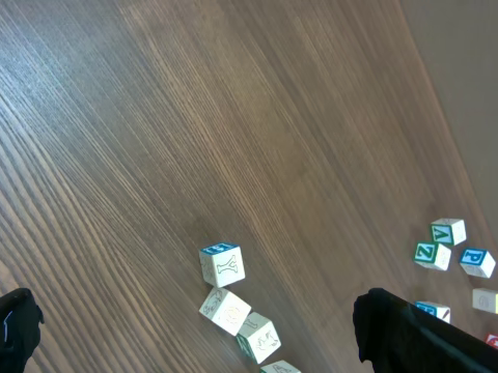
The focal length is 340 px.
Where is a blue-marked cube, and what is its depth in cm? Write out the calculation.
Pixel: (476, 260)
Edge pixels: (475, 276), (479, 249)
Apparent span = √((479 − 475)² + (276 − 249)²) = 27 px
Actual span ≈ 4.1 cm
Depth = focal length × actual span ÷ apparent span = 340 × 4.1 ÷ 27 = 51.6 cm
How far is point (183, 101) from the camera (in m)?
0.318
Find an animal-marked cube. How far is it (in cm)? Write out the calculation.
Pixel: (220, 258)
Edge pixels: (218, 243), (225, 285)
Apparent span = √((225 − 218)² + (285 − 243)²) = 43 px
Actual span ≈ 3.8 cm
Depth = focal length × actual span ÷ apparent span = 340 × 3.8 ÷ 43 = 30.0 cm
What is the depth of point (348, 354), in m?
0.403
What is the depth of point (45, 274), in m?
0.263
